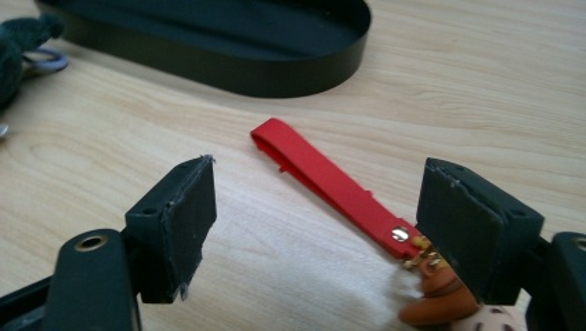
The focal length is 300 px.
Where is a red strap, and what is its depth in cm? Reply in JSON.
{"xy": [325, 179], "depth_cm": 15.6}
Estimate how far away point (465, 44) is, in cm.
27.0
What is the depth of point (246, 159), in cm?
17.1
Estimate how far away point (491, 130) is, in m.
0.197
